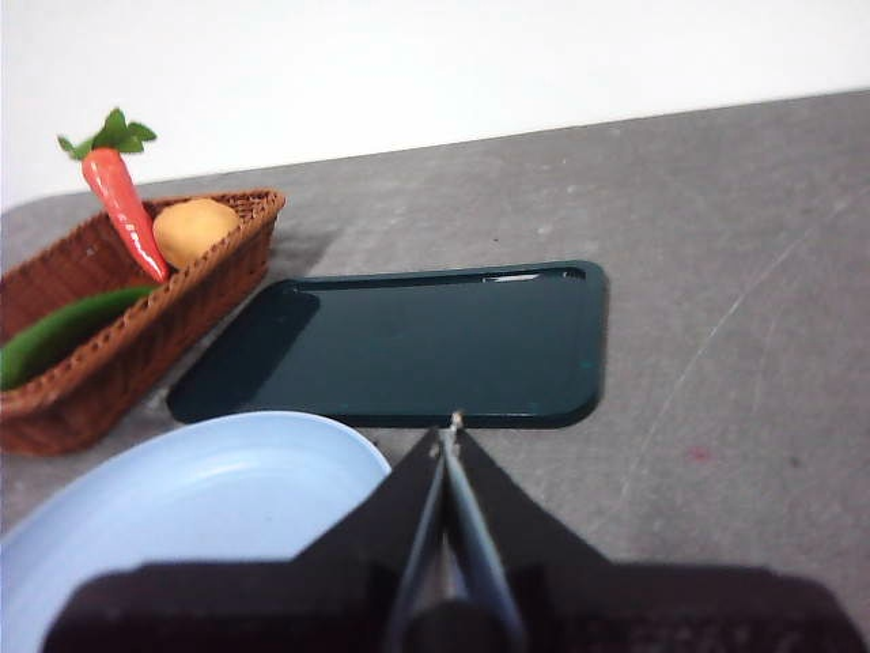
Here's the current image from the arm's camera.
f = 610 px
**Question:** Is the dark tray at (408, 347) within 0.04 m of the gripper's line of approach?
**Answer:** no

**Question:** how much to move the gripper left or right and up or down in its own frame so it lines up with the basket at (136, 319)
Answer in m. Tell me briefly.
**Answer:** You'd move 0.183 m left and 0.057 m down.

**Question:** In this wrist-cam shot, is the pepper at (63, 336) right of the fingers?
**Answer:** no

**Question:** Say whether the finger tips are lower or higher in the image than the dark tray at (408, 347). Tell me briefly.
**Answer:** In the image, the finger tips appear lower than the dark tray at (408, 347).

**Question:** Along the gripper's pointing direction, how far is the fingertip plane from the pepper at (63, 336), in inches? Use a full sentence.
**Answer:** Along where the gripper points, the separation between its tips and the pepper at (63, 336) is 11.3 in.

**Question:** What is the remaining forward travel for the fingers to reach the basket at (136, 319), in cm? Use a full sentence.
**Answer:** The gripper's remaining advance to be level with the basket at (136, 319) is 22.7 cm.

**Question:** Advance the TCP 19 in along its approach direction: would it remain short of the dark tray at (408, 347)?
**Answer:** no

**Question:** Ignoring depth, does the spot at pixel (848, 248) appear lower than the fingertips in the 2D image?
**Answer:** No.

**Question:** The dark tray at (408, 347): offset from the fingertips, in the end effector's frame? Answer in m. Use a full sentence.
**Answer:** Move the gripper 0.023 m left, 0.082 m down and 0.242 m forward.

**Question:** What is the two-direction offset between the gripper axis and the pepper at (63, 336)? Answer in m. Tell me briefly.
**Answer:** Go 0.269 m left and 0.093 m down.

